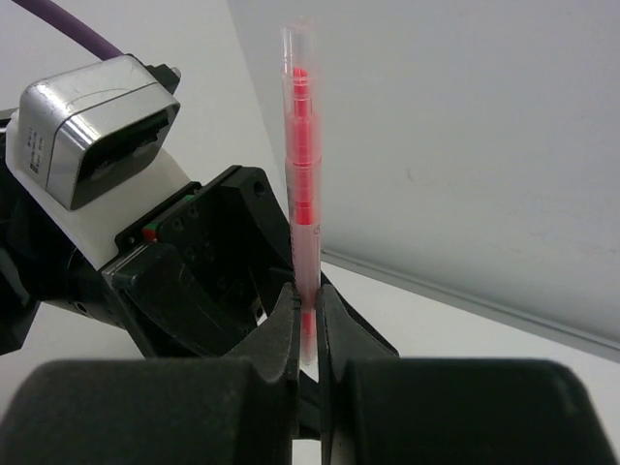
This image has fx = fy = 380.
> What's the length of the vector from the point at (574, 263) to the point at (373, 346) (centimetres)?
Around 59.6 cm.
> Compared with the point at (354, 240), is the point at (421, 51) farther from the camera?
No.
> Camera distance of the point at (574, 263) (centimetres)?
Around 55.3 cm.
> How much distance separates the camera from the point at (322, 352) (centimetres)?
Around 8.6 cm.
